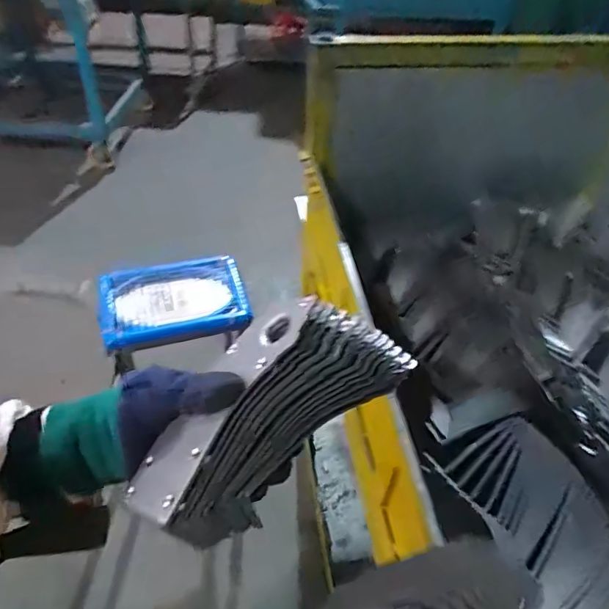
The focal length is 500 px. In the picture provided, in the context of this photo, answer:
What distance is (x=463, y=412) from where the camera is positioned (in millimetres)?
700

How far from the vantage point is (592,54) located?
867mm

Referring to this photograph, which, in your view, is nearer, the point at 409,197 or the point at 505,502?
the point at 505,502

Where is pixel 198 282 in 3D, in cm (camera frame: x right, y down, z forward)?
(-25.8, -5.5, 121.1)

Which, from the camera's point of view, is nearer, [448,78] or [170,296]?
[448,78]

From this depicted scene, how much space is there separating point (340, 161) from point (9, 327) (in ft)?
5.71

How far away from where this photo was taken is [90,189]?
2.35m

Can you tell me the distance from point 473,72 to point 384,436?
874 millimetres

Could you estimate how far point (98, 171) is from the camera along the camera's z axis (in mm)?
2435

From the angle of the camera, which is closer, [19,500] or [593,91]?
[19,500]

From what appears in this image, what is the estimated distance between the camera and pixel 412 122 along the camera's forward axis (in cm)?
101.4

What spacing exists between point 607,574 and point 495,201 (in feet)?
2.48

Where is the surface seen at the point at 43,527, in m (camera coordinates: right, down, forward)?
(-0.186, 0.159, 0.354)

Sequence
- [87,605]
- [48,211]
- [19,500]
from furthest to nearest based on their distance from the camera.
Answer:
[48,211], [87,605], [19,500]

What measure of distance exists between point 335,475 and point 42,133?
2099 millimetres

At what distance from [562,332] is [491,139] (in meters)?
0.48

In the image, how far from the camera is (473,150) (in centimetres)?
104.6

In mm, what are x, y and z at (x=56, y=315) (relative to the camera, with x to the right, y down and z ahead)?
(-1038, 48, 2077)

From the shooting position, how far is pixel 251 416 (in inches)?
13.12

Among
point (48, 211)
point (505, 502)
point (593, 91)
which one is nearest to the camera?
point (505, 502)

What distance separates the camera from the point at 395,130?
1038 millimetres

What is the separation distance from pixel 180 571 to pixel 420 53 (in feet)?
4.31

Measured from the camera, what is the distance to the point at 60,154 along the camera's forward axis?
93.64 inches
